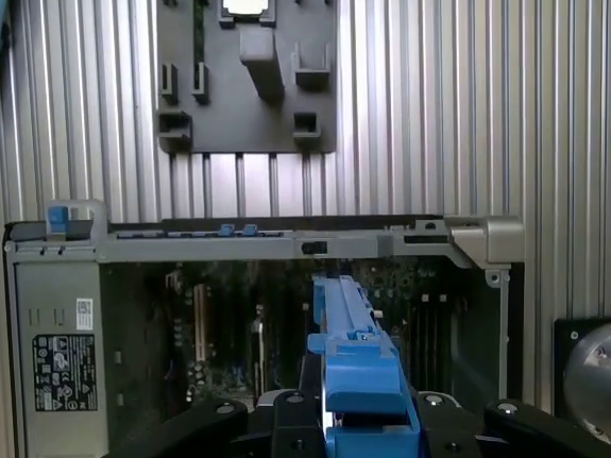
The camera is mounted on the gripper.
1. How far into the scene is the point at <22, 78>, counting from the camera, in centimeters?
50.1 cm
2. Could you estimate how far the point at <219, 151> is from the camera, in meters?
0.492 m
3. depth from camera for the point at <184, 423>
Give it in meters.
0.099 m
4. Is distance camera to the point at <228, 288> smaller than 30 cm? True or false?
False
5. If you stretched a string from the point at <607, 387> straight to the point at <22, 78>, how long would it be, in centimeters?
76.1 cm
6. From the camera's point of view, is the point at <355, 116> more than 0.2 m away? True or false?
True
